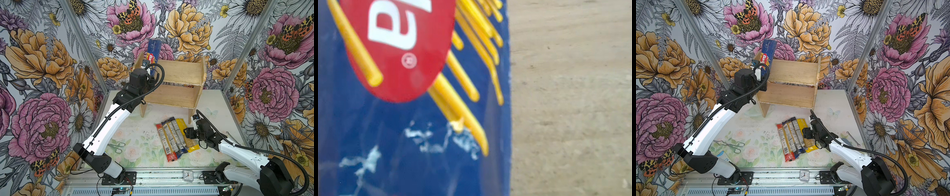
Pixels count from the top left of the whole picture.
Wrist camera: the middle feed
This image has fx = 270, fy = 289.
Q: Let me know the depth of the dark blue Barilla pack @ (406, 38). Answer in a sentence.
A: The camera is separated from the dark blue Barilla pack @ (406, 38) by 2.6 inches.
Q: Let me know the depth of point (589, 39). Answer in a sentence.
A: The camera is separated from point (589, 39) by 7.7 inches.
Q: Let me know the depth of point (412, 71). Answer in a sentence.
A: The camera is separated from point (412, 71) by 2.5 inches.
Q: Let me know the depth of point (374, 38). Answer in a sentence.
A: The camera is separated from point (374, 38) by 2.5 inches.
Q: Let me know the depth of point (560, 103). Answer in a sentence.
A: The camera is separated from point (560, 103) by 6.3 inches.
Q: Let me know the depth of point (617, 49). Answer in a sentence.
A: The camera is separated from point (617, 49) by 7.5 inches.
